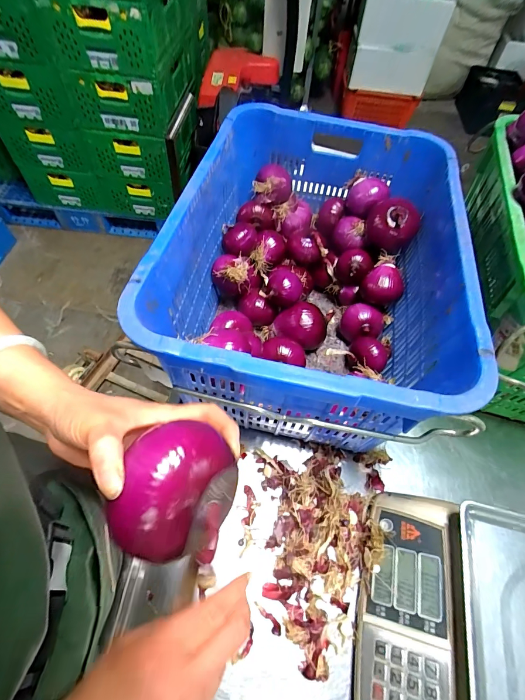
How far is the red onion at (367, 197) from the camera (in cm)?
70.1
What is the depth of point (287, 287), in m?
0.631
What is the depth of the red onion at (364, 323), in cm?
69.7
